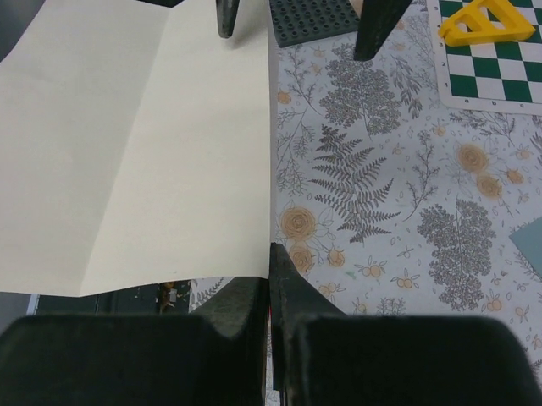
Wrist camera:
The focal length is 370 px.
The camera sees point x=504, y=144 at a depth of 18.3 inches.
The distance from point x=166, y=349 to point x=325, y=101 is 18.9 inches.
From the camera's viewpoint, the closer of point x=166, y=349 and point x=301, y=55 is point x=166, y=349.
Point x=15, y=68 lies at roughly 6.4 inches from the camera.
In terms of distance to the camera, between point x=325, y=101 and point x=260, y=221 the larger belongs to point x=325, y=101.
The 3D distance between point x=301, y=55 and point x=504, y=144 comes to 11.5 inches.
